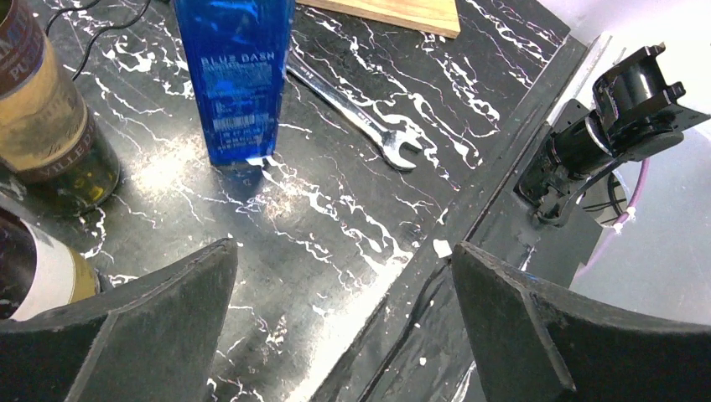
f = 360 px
Input: Measure the sideways offset of the blue bottle from the jaws. (Unit: mm) Answer in JSON. Use signs: + is right.
Output: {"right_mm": -73}
